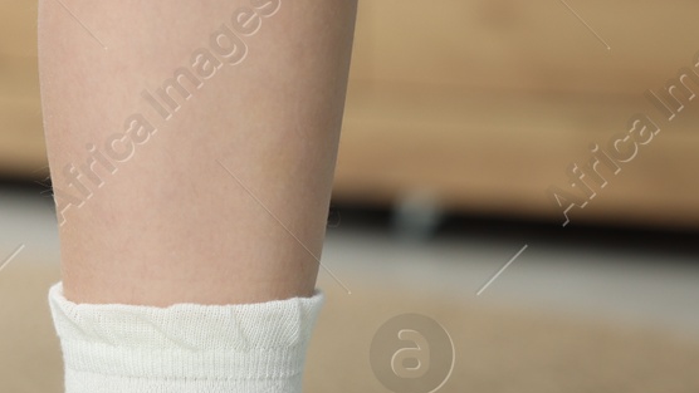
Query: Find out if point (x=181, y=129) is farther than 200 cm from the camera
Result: no
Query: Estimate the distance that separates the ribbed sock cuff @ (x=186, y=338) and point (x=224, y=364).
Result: 1.3 cm
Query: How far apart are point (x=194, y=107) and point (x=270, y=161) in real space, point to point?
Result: 2.7 cm
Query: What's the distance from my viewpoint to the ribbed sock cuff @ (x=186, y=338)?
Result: 78.6 cm
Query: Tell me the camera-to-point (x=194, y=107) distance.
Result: 79.0 cm
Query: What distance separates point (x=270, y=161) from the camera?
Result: 79.0 cm
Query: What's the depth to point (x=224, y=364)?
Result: 78.8 cm
